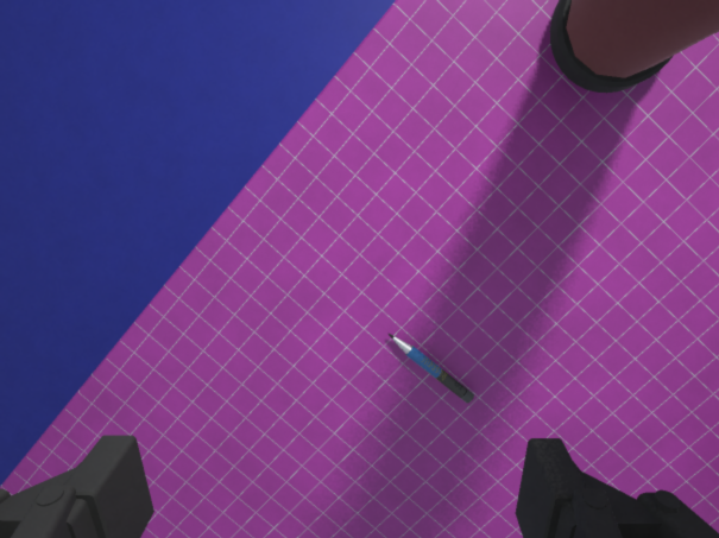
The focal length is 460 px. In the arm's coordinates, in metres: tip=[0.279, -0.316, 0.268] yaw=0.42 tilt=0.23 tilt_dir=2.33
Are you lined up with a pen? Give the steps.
Pen: pixel (434, 369)
Where the gripper would land: (389, 284)
Error right in the image ≈ 0.039 m
Error up in the image ≈ -0.071 m
Image right, in the arm's axes = (cos(yaw), sin(yaw)) = (cos(0.42), sin(0.42)) = (0.913, 0.408)
Image up, in the arm's axes = (-sin(yaw), cos(yaw)) = (-0.408, 0.913)
Move = error right × image right + error up × image up = 0.039 × (0.913, 0.408) + (-0.071) × (-0.408, 0.913) = (0.065, -0.049) m
New position = tip + move = (0.279, -0.316) + (0.065, -0.049) = (0.344, -0.365) m
Distance to move = √(0.065² + (-0.049)²) = 0.081 m
Lined up (within 0.02 m)? 0.081 ≥ 0.02, so no
